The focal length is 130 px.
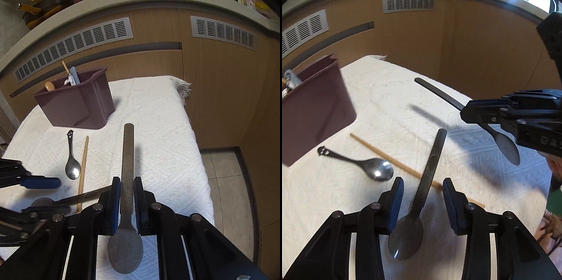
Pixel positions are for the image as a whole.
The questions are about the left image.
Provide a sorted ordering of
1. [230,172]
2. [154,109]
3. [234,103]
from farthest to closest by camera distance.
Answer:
[230,172]
[234,103]
[154,109]

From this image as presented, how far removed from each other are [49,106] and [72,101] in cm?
8.4

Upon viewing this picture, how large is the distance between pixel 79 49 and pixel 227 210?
3.218 feet

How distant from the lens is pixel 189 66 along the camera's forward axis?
1.281ft

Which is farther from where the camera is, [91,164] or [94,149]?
[94,149]

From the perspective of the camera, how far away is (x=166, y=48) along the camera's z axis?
36.0cm

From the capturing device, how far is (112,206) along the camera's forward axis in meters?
0.077

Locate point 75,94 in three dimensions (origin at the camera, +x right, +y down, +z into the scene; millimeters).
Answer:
(-111, -81, 201)

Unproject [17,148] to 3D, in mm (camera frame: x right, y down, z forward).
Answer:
(-364, 20, 269)

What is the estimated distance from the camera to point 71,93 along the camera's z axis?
201mm

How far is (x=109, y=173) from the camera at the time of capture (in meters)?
0.187

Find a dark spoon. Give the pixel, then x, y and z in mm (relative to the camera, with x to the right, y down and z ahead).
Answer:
(126, 172), at (-13, 32, 127)

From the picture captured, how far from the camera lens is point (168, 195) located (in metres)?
0.154

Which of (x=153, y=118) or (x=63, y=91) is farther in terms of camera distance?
(x=153, y=118)

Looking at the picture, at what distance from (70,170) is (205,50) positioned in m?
0.515

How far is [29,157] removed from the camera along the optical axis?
235mm

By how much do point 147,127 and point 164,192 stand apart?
0.126 metres

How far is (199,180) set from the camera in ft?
0.530

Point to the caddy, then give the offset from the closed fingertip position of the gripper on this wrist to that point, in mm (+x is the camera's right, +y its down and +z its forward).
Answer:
(76, 103), offset (-104, -111, 92)
